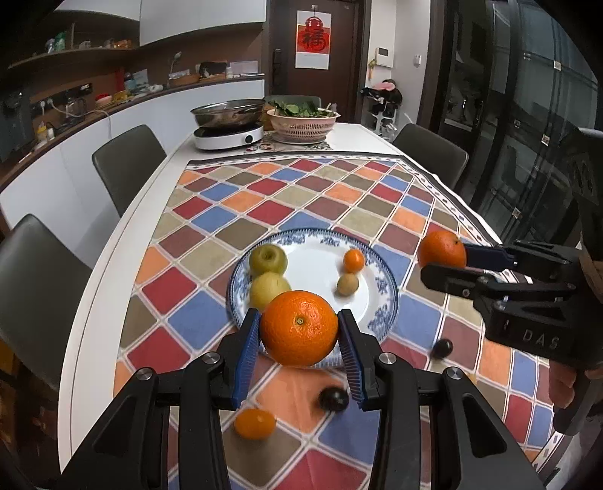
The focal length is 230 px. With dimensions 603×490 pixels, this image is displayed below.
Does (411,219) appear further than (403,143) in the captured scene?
No

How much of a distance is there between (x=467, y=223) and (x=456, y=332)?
326mm

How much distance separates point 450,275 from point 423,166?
763mm

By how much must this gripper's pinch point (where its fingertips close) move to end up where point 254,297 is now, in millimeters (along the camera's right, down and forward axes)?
(-47, 10, 113)

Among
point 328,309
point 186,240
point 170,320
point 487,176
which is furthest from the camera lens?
point 487,176

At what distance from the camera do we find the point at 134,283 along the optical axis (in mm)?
292

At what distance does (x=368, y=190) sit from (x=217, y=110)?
0.509 meters

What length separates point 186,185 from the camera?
20.06 inches

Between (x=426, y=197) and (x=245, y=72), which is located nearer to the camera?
(x=426, y=197)

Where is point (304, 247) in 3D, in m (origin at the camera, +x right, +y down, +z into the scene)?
(0.008, -0.014, 0.351)

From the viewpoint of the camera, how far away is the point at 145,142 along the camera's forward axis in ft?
2.268

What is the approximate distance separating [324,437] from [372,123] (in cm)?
237.5

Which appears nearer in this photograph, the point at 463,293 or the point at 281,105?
the point at 463,293

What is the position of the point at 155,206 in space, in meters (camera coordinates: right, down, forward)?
(-0.324, -0.112, 0.442)

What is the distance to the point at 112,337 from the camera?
0.223 m

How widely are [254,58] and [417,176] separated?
1.820 metres

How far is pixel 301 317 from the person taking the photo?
98 millimetres

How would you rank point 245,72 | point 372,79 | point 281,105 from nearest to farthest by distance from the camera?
point 281,105 → point 245,72 → point 372,79

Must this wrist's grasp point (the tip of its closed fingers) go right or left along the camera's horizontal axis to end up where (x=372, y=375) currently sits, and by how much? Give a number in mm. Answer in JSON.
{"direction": "right", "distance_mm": 26}

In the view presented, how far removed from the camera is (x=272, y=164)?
0.590 meters

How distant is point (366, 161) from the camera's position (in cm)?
64.6

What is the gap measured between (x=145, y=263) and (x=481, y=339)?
0.530 meters

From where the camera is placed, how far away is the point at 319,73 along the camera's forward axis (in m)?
1.757

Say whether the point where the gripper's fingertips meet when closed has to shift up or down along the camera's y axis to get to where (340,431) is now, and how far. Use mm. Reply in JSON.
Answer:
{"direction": "down", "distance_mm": 136}

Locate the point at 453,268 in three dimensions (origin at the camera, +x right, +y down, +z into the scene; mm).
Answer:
(96, 8, 120)

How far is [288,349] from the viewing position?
9.3cm

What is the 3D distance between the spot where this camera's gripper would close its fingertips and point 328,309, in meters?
0.028
